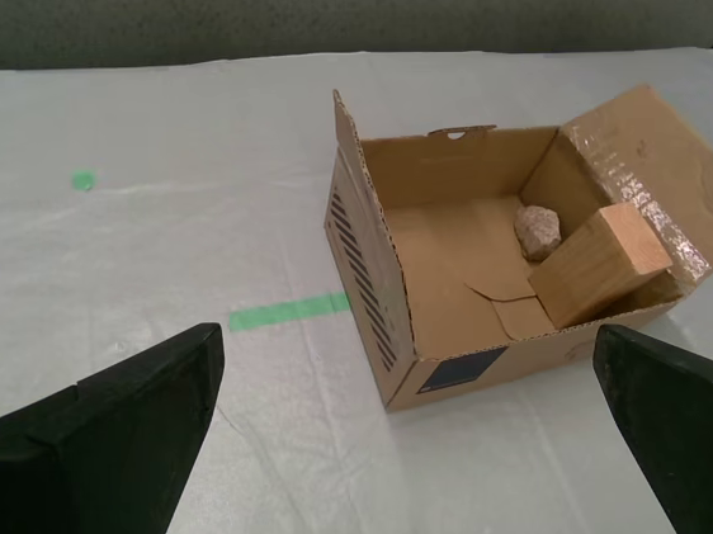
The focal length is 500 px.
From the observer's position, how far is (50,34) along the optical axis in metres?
0.654

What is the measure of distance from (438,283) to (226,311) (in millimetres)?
196

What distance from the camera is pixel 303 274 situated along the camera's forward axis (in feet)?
1.541

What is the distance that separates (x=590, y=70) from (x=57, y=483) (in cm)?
85.7

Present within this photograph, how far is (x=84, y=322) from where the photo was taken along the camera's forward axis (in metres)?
0.411

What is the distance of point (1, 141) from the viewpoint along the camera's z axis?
19.65 inches

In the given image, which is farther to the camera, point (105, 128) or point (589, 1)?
point (589, 1)

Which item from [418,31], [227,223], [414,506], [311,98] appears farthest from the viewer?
[418,31]

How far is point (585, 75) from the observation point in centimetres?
74.4

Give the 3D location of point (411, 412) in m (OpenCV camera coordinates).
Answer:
(0.045, 0.119, 0.412)

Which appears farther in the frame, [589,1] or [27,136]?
[589,1]

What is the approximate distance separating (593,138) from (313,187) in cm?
27.3

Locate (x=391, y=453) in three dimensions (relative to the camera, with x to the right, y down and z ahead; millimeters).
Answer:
(27, 145, 392)

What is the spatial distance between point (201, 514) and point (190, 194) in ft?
0.954

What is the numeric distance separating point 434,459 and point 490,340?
121mm

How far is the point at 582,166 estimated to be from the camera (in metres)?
0.461

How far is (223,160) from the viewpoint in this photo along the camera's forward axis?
0.532 metres

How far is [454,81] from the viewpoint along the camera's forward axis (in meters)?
0.679

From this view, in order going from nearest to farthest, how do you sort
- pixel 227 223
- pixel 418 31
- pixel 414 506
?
pixel 414 506 → pixel 227 223 → pixel 418 31

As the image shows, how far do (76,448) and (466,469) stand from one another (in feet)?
1.241

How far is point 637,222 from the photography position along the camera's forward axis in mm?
390

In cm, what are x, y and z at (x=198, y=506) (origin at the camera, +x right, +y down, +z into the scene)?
(-11.0, 16.7, 35.2)
